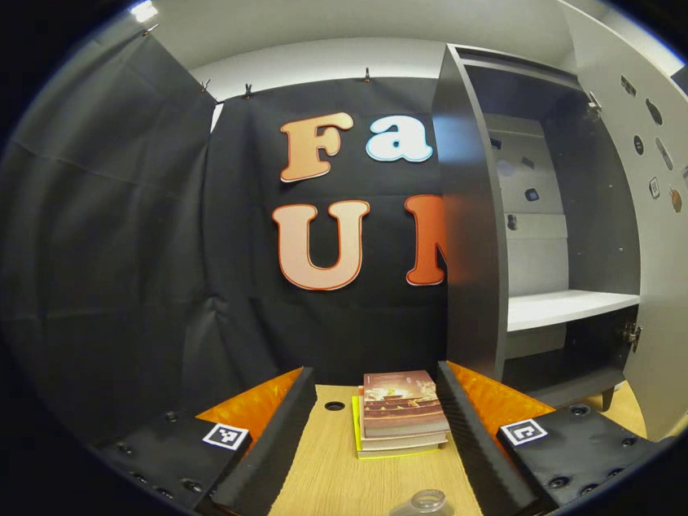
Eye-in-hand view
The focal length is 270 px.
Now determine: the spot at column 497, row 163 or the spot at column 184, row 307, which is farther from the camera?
the spot at column 184, row 307
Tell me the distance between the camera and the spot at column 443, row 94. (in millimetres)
496 millimeters
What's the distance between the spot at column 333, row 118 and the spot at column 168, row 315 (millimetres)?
947 millimeters
